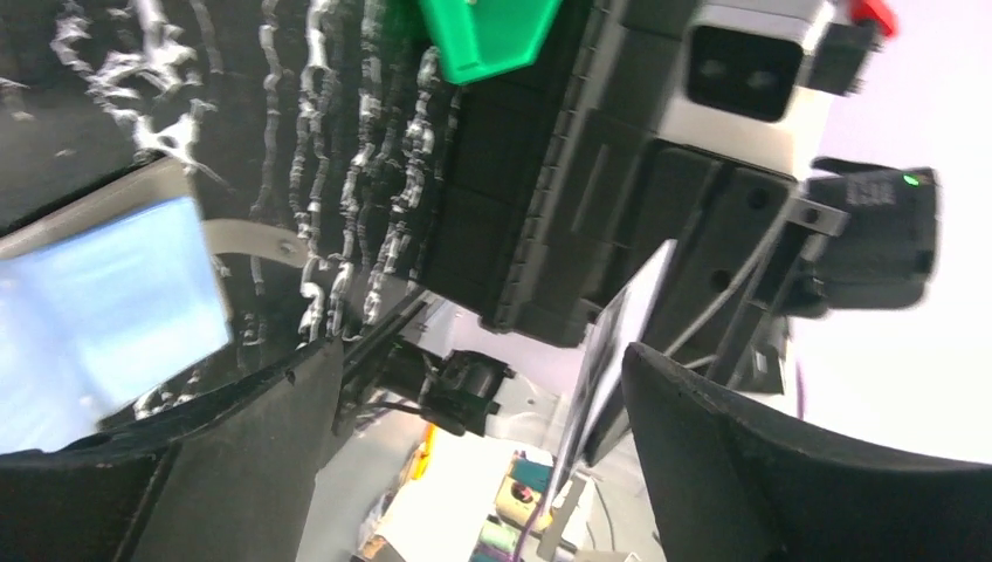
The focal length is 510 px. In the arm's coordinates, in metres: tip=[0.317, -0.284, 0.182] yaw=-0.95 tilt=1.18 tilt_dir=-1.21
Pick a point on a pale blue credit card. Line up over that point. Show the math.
Pale blue credit card: pixel (111, 299)
Where the gripper would land: (57, 171)
Gap right in the image ~ -0.027 m (measured in the arm's xy plane; from this camera angle, the point appears right of the landing spot)
Gap up in the image ~ -0.045 m
Image right, in the arm's axes = (cos(yaw), sin(yaw)) = (cos(-0.95), sin(-0.95)) = (0.582, -0.813)
Image up, in the arm's axes = (-sin(yaw), cos(yaw)) = (0.813, 0.582)
Move = gap right * image right + gap up * image up = -0.027 * (0.582, -0.813) + (-0.045) * (0.813, 0.582) = (-0.052, -0.004) m
Goal = tip + move = (0.317, -0.284) + (-0.052, -0.004) = (0.265, -0.288) m
Length of the move = sqrt((-0.052)**2 + (-0.004)**2) = 0.052 m
Lined up before moving (within 0.02 m)? 0.052 >= 0.02, so no
